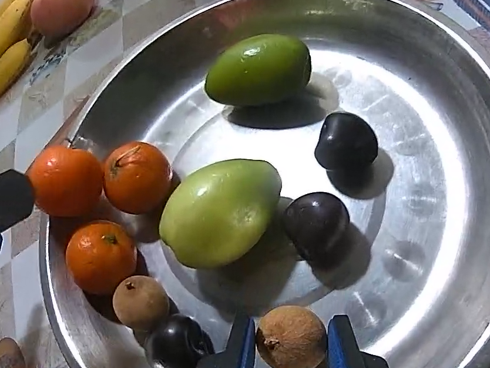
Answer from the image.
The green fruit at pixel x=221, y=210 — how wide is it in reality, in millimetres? 51 millimetres.
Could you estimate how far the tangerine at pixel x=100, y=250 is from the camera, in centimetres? 14.8 centimetres.
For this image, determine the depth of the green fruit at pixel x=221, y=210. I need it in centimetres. 13.3 centimetres.
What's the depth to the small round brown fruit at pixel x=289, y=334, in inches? 4.6 inches.
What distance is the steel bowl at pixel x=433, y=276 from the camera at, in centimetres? 13.3 centimetres.
